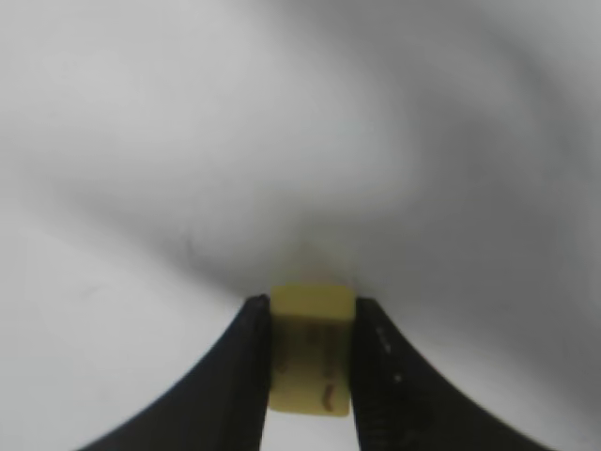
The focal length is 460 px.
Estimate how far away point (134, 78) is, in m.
0.11
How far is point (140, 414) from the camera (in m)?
0.07
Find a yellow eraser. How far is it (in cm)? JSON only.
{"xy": [311, 349], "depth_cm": 11.3}
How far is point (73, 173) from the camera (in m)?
0.12
